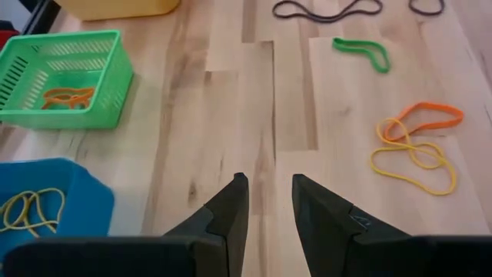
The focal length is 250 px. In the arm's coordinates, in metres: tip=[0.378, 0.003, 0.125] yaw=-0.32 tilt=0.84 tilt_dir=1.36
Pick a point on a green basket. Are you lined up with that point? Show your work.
Green basket: pixel (71, 60)
Going straight down, the gripper lands at: (279, 229)
Error right in the image ≈ -0.258 m
Error up in the image ≈ 0.213 m
Image right, in the arm's axes = (cos(yaw), sin(yaw)) = (cos(-0.32), sin(-0.32)) = (0.949, -0.315)
Image up, in the arm's axes = (-sin(yaw), cos(yaw)) = (0.315, 0.949)
Move = error right · image right + error up · image up = -0.258 · (0.949, -0.315) + 0.213 · (0.315, 0.949) = (-0.178, 0.283) m
Target = tip + move = (0.378, 0.003) + (-0.178, 0.283) = (0.200, 0.286) m
Length of the move = √((-0.178)² + 0.283²) = 0.334 m
Lined up (within 0.02 m)? 0.334 ≥ 0.02, so no
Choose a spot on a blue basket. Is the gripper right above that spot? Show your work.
Blue basket: pixel (34, 175)
Going straight down, the gripper lands at: (279, 229)
Error right in the image ≈ -0.230 m
Error up in the image ≈ 0.048 m
Image right, in the arm's axes = (cos(yaw), sin(yaw)) = (cos(-0.32), sin(-0.32)) = (0.949, -0.315)
Image up, in the arm's axes = (-sin(yaw), cos(yaw)) = (0.315, 0.949)
Move = error right · image right + error up · image up = -0.230 · (0.949, -0.315) + 0.048 · (0.315, 0.949) = (-0.203, 0.118) m
Target = tip + move = (0.378, 0.003) + (-0.203, 0.118) = (0.175, 0.121) m
Length of the move = √((-0.203)² + 0.118²) = 0.235 m
Lined up (within 0.02 m)? 0.235 ≥ 0.02, so no
